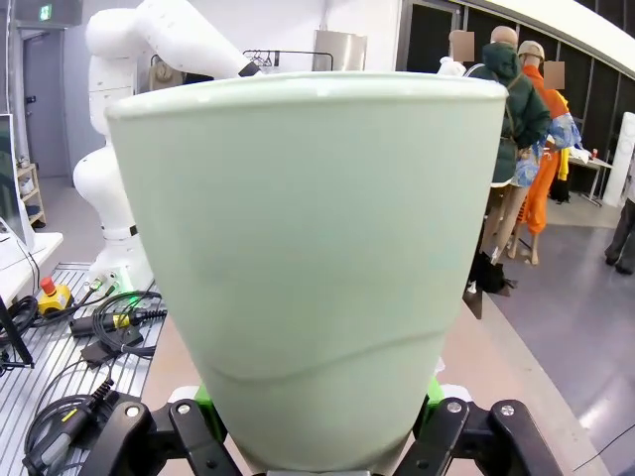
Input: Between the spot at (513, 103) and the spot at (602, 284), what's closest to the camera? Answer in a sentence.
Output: The spot at (513, 103) is nearer the lens.
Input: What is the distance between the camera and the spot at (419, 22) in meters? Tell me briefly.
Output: Roughly 3.41 meters.
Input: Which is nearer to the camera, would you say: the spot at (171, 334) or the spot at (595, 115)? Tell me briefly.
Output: The spot at (171, 334), I think.
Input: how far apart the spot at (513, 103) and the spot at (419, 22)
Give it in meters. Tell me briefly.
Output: ~2.60 meters
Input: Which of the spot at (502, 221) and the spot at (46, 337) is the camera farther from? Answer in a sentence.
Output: It's the spot at (502, 221).
